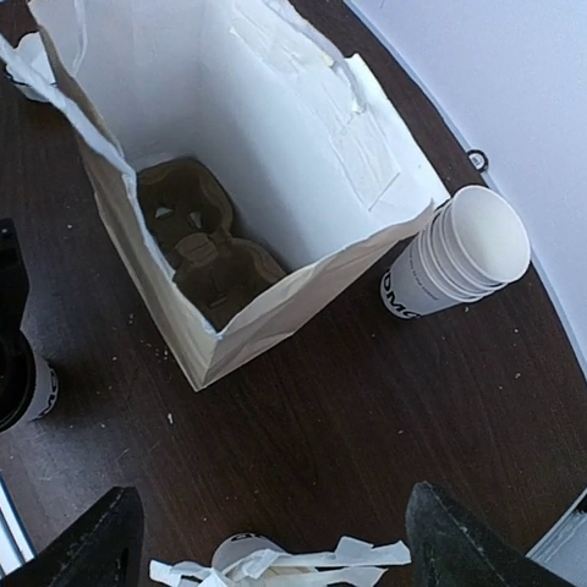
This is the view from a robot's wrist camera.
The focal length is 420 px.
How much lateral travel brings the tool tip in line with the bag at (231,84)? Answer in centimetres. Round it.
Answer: Close to 3 centimetres left.
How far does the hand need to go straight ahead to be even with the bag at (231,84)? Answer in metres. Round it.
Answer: It's 0.25 metres.
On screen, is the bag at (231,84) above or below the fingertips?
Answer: The bag at (231,84) appears above the fingertips in the 2D image.
